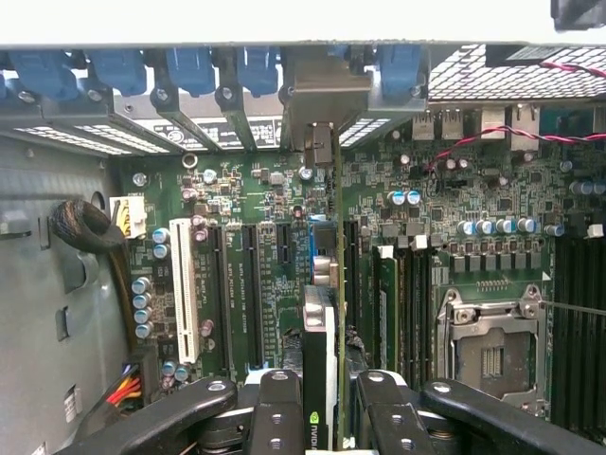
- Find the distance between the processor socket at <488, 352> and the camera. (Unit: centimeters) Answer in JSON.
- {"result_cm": 24.7}
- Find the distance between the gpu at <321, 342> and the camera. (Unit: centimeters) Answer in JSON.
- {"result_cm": 12.3}
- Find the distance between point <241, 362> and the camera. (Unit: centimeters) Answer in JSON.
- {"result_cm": 23.7}
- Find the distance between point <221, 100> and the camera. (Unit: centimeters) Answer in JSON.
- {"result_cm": 11.9}
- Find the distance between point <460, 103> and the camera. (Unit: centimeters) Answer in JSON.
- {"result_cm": 20.0}
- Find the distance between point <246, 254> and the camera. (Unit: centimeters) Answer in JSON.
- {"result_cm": 22.7}
